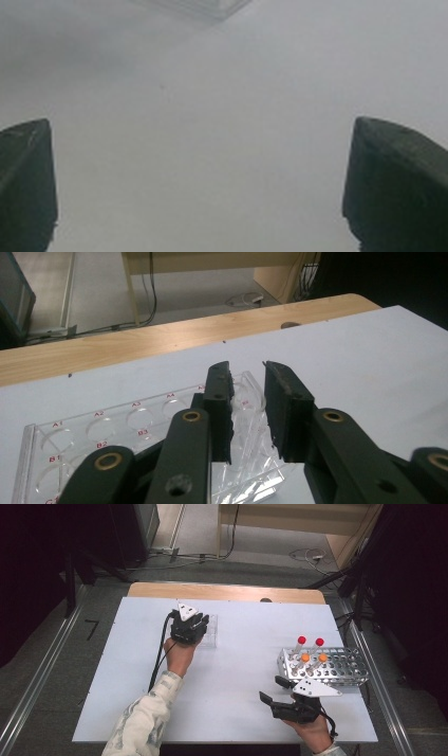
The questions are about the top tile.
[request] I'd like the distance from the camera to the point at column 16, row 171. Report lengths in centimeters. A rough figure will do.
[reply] 8 cm
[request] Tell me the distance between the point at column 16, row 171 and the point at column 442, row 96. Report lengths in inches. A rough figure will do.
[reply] 10 in
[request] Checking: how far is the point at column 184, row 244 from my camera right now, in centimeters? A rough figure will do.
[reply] 20 cm
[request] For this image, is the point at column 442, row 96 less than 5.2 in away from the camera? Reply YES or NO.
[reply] NO
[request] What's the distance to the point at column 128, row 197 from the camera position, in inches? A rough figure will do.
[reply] 9 in
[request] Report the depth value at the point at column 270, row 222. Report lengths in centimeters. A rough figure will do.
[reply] 21 cm
